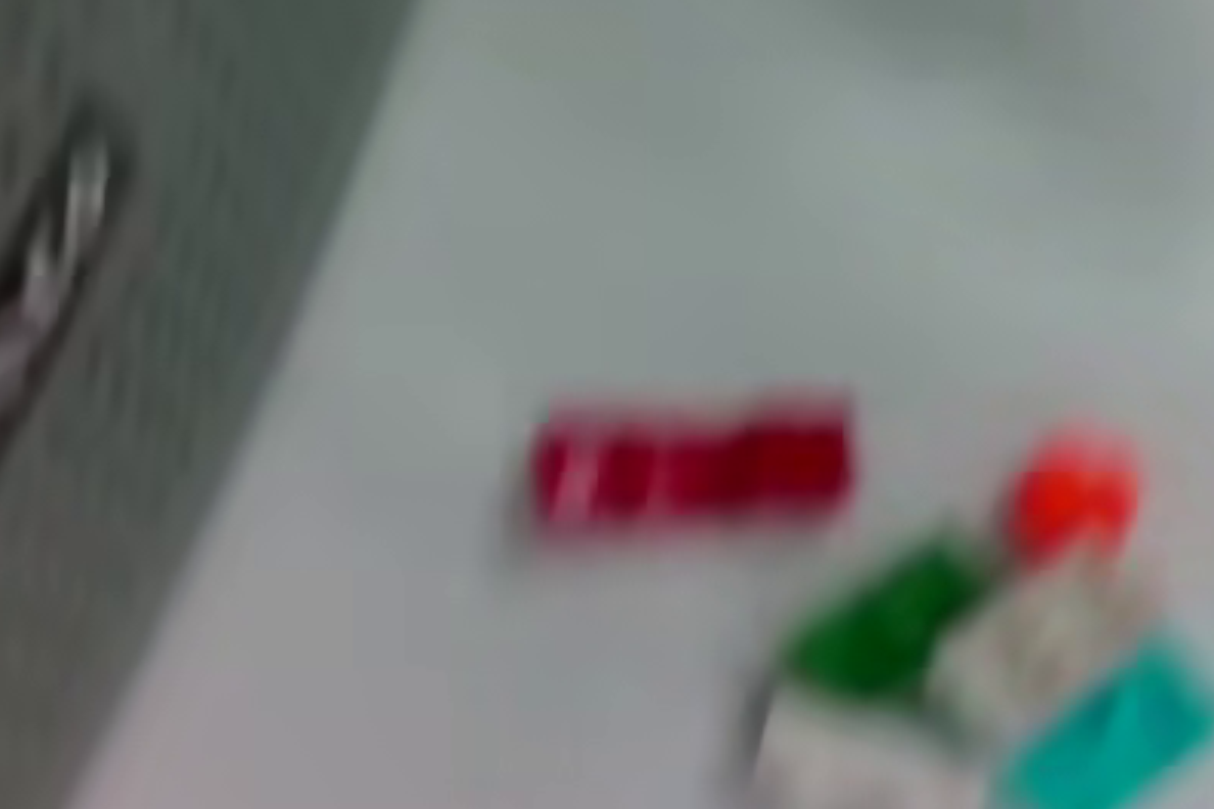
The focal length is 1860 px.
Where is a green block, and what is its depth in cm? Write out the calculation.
Location: (869, 648)
Opposite edges: (838, 697), (949, 535)
Size in pixels = √((949 - 838)² + (697 - 535)²) = 196 px
Physical size ≈ 2.9 cm
Distance from the camera = focal length · physical size / size in pixels = 1860 · 2.9 / 196 = 27.5 cm
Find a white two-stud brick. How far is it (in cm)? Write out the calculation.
Location: (1059, 632)
Opposite edges: (953, 716), (1125, 573)
Size in pixels = √((1125 - 953)² + (716 - 573)²) = 224 px
Physical size ≈ 3.2 cm
Distance from the camera = focal length · physical size / size in pixels = 1860 · 3.2 / 224 = 26.6 cm
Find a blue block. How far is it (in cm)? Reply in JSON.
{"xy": [1154, 715], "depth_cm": 27.0}
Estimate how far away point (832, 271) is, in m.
0.308
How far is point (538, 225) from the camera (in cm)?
31.2
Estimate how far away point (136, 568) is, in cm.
25.7
